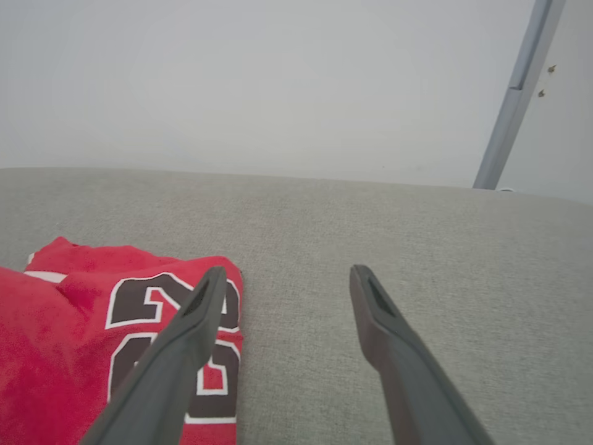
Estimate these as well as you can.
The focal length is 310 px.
Question: Please give distance of the garment @ (28, 346) from pixel (125, 276). [millimeters] Leave out the unit.
Answer: 64

Question: closer one? the garment @ (28, 346) / pixel (178, 63)
Answer: garment @ (28, 346)

Question: So how far away from us is pixel (125, 276) in this picture? [millimeters] Leave out the unit.
Answer: 195

Question: distance from camera to pixel (66, 348)? [millimeters] Leave out the unit.
Answer: 160

